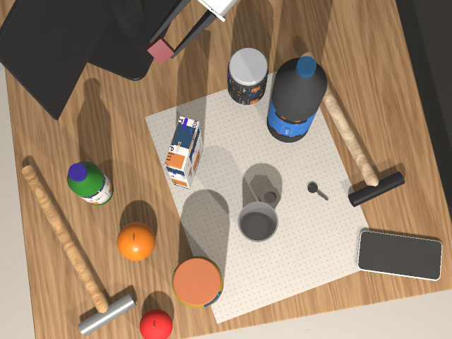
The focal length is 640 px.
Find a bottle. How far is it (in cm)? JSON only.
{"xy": [90, 183], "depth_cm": 111.6}
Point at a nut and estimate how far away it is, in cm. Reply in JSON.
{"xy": [270, 191], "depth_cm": 124.0}
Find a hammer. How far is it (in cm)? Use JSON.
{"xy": [358, 155], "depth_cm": 124.8}
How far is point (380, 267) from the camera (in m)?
1.22
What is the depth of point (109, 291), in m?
1.22
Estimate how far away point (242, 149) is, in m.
1.28
